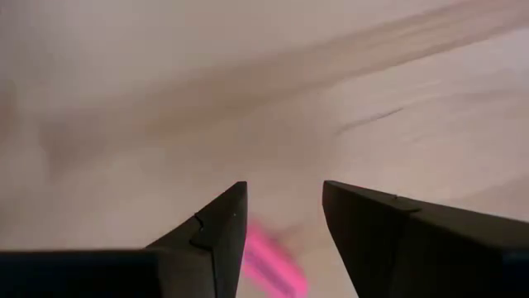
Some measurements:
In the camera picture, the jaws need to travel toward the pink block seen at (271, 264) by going down.
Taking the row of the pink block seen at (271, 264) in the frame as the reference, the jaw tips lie above it.
